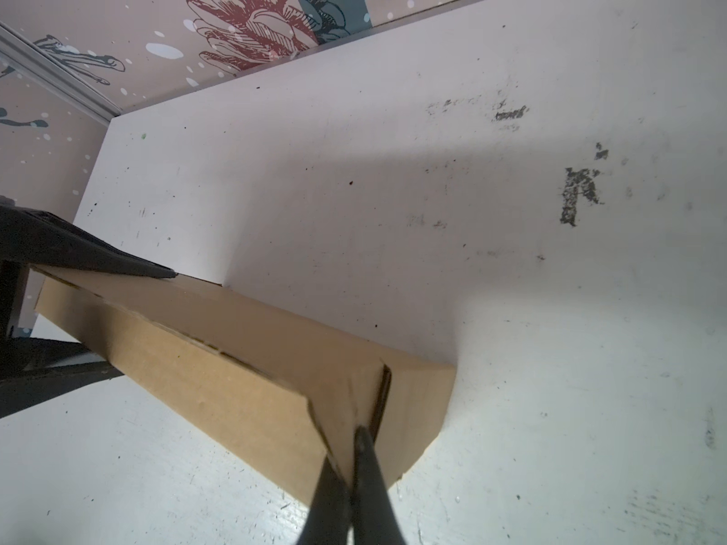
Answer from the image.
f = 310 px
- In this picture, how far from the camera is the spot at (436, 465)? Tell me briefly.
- 23.9cm from the camera.
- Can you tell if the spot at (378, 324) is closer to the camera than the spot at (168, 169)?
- Yes.
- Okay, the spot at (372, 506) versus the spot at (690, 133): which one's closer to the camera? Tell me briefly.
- Closer: the spot at (372, 506)
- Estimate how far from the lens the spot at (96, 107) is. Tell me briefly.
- 63.8cm, roughly.
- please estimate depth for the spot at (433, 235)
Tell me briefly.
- Estimated at 28.6cm.
